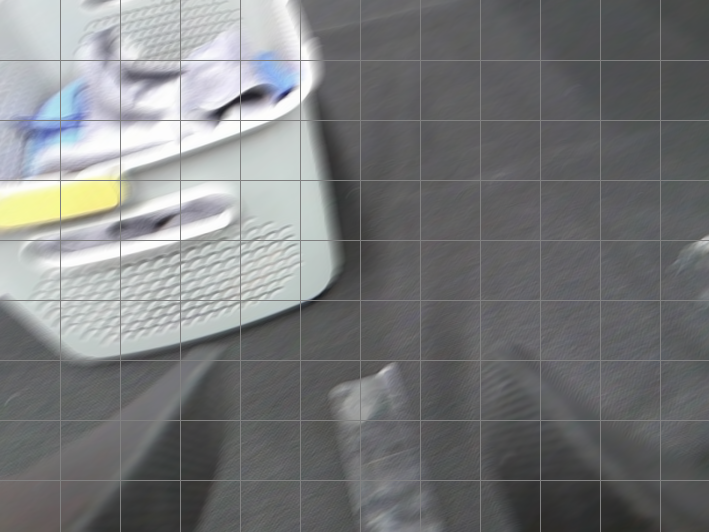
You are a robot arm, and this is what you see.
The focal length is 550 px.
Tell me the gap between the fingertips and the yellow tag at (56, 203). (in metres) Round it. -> Approx. 0.24 m.
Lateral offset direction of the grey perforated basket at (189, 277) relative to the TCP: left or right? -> Left.
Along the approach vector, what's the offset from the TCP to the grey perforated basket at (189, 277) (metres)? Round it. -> Approx. 0.24 m.
